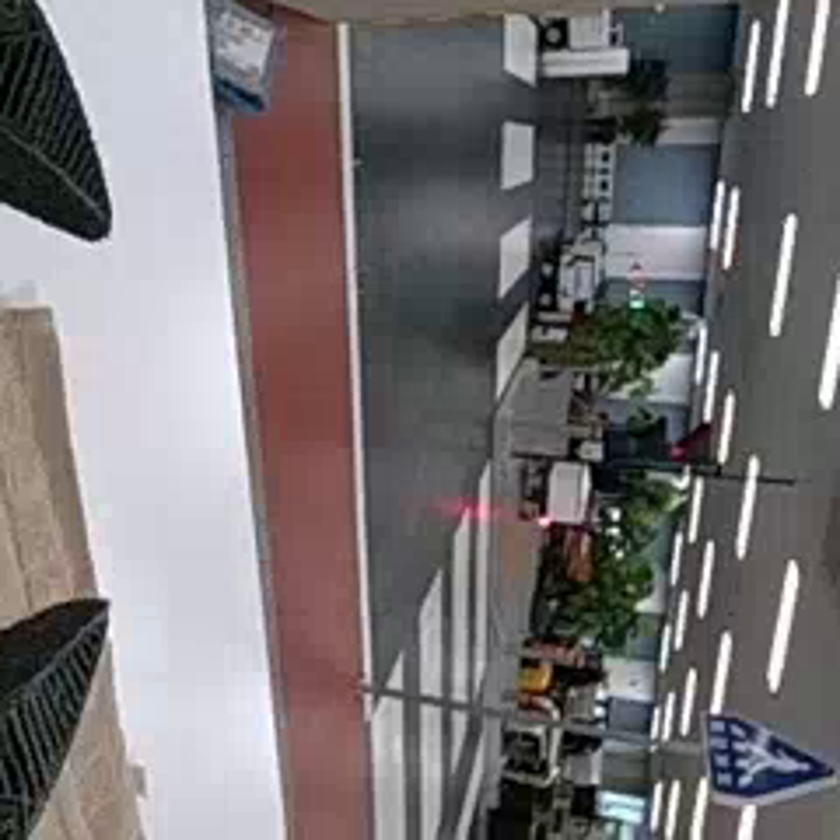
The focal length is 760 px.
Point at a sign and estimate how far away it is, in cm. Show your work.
Location: (764, 768)
Endpoints: (707, 762), (812, 753)
Size in the image = √((812 − 707)² + (762 − 753)²) = 105 px
Physical size ≈ 42.3 cm
Distance = focal length × physical size / size in the image = 760 × 42.3 / 105 = 306.2 cm
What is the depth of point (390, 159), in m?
3.43
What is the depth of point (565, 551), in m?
10.91
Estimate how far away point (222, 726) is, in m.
0.52
